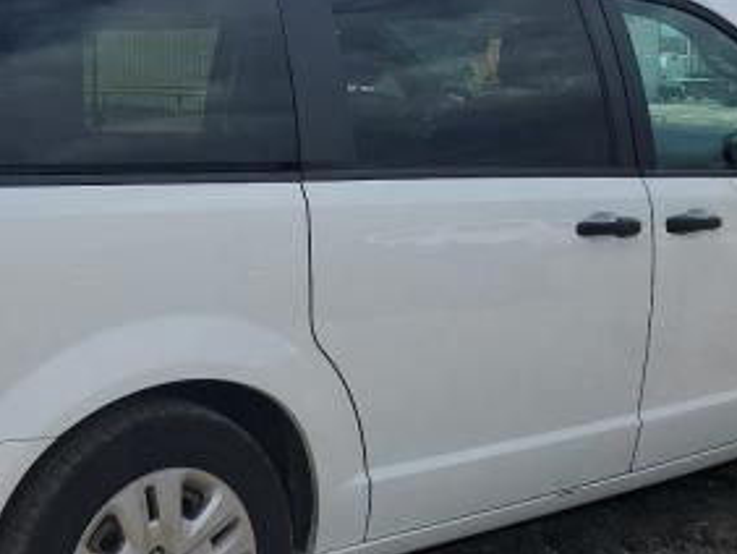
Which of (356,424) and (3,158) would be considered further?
(356,424)

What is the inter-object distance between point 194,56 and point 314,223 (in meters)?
0.47

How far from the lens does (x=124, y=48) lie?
3.00 metres

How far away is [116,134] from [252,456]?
0.78 m

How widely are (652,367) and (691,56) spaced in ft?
3.51

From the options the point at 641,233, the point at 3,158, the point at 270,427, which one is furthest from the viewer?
the point at 641,233

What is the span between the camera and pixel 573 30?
159 inches

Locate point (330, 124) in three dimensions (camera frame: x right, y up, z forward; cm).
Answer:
(-9, 37, 331)

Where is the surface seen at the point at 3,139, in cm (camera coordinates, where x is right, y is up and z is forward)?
(-74, 28, 276)

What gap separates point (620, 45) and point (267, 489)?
1.80 m

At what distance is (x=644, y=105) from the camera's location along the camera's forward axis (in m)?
4.18

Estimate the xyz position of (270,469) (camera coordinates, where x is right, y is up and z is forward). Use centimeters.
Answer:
(-22, -43, 317)

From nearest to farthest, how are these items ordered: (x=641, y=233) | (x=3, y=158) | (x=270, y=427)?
(x=3, y=158)
(x=270, y=427)
(x=641, y=233)

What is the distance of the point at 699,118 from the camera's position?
14.6 feet

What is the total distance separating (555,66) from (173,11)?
1.27 metres

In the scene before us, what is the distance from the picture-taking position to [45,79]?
9.33 feet

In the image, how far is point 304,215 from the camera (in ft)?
10.4

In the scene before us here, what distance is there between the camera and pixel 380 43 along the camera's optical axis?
137 inches

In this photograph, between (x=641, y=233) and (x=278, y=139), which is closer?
(x=278, y=139)

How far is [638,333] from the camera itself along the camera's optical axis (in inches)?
160

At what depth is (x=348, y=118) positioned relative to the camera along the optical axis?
11.0 ft

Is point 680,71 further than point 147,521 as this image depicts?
Yes

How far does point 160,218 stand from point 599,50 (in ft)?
5.51
